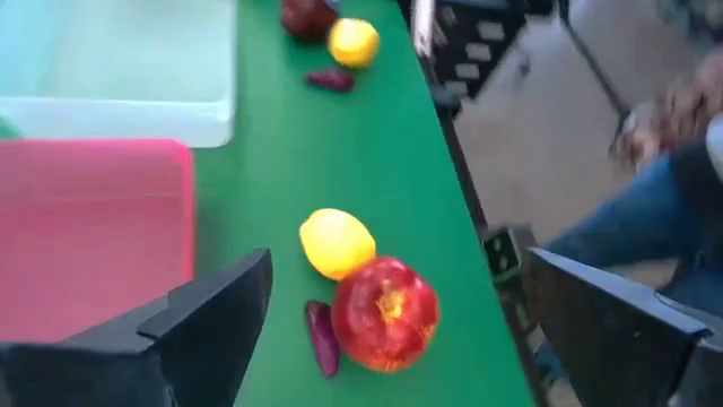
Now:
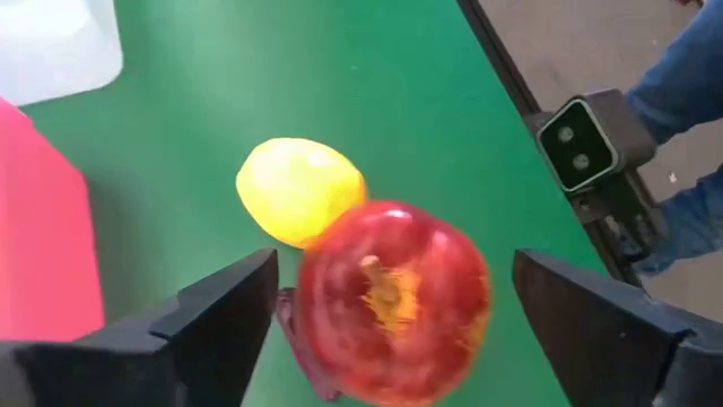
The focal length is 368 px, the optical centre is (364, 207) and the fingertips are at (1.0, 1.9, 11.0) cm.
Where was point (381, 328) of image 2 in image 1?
[382, 319]
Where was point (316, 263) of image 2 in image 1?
[352, 281]
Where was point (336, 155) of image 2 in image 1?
[361, 226]
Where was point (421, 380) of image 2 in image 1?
[397, 350]
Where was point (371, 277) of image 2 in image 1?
[385, 291]
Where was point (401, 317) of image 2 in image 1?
[393, 316]
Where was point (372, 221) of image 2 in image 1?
[385, 265]
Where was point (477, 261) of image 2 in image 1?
[435, 299]
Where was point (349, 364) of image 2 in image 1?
[362, 335]
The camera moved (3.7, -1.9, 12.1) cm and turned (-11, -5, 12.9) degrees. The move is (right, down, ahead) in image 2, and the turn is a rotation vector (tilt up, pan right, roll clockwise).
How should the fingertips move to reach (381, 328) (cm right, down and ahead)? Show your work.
Same point in image 1: (382, 319)
Lens distortion: small
Corrected for the turn = (382, 319) rotated by (11, 5, -12.9) degrees = (429, 236)
Shift in y = 236 - 328 = -92 px
Pixels from centre = 236 - 207 = 29 px
Depth = (focal length × move down - pixels from centre × move ahead) / shift = (368 × (-1.9) - 29 × 12.1) / (-92) = (-699.2 - 350.9) / (-92) = -1050.1 / (-92) = 11.4 cm
Right of the camera = (x - centre x) × depth / focal length = (381 - 364) × 11.4 / 368 = 0.5 cm
Down from the camera = (y - centre y) × depth / focal length = (328 - 207) × 11.4 / 368 = 3.7 cm
From the fingertips = (right, down, depth) - fingertips = (0.5, 3.7, 11.4) - (1.0, 1.9, 11.0) = (-0.5, 1.8, 0.4) cm
Between the fingers? no
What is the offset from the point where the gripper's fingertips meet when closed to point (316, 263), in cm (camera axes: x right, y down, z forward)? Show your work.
Same point in image 1: (352, 281)
Lens distortion: small
Corrected for the turn = (352, 281) rotated by (11, 5, -12.9) degrees = (393, 207)
Shift in x = 393 - 316 = 77 px
Pixels from centre = 393 - 364 = 29 px
Depth = (focal length × move right - pixels from centre × move ahead) / shift = (368 × 3.7 - 29 × 12.1) / 77 = (1361.6 - 350.9) / 77 = 1010.7 / 77 = 13.1 cm
Right of the camera = (x - centre x) × depth / focal length = (316 - 364) × 13.1 / 368 = -1.7 cm
Down from the camera = (y - centre y) × depth / focal length = (263 - 207) × 13.1 / 368 = 2.0 cm
From the fingertips = (right, down, depth) - fingertips = (-1.7, 2.0, 13.1) - (1.0, 1.9, 11.0) = (-2.7, 0.1, 2.1) cm
Between the fingers? no
